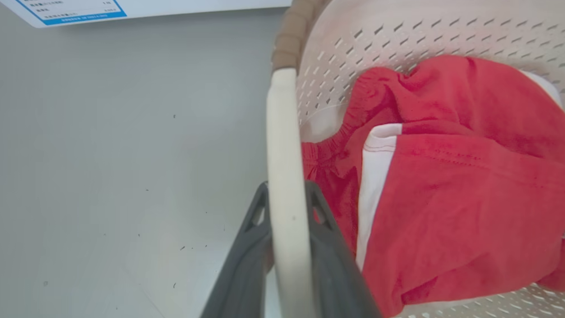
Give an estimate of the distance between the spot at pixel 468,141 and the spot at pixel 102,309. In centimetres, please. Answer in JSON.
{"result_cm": 29.8}
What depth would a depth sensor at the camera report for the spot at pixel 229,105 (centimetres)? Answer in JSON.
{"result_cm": 24.1}
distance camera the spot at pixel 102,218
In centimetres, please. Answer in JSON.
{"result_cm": 24.0}
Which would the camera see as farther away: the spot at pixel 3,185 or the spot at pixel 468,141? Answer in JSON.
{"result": "spot at pixel 3,185"}
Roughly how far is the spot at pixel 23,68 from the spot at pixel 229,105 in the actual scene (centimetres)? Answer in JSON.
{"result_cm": 18.6}
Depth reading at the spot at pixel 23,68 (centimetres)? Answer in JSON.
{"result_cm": 23.8}
